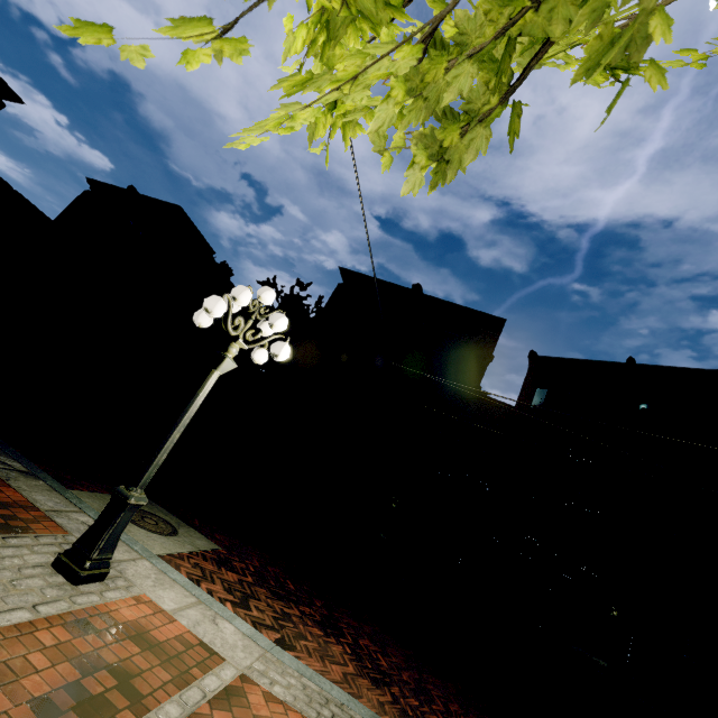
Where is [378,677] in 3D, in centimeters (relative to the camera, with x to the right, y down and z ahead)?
(28, 461, 520)

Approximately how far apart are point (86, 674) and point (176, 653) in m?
0.86

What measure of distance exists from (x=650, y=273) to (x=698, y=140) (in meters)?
26.6

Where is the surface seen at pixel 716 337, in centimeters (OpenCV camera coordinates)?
(6886, -422, 6919)

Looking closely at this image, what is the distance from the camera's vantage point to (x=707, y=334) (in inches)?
2756

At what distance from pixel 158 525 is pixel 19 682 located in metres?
4.48

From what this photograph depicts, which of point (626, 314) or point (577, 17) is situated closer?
point (577, 17)

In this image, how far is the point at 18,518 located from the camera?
4094 mm

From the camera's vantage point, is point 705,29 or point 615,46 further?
point 705,29

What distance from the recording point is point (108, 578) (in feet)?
12.5

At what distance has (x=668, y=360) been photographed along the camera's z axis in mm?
72875

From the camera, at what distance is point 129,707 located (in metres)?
2.52

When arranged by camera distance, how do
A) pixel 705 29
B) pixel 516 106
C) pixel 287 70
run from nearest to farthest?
pixel 516 106
pixel 287 70
pixel 705 29

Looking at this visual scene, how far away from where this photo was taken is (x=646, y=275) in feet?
253

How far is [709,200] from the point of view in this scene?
71500 millimetres

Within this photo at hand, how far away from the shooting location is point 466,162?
1.05 meters

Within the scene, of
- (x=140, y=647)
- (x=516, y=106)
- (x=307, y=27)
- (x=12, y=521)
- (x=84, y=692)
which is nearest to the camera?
(x=516, y=106)

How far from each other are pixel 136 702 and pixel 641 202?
10460cm

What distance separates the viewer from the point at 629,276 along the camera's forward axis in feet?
258

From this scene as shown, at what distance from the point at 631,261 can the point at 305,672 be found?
9909 centimetres

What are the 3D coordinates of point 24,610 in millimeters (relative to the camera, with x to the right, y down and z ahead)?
(-2616, 1968, 2805)

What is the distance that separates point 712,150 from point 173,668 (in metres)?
108
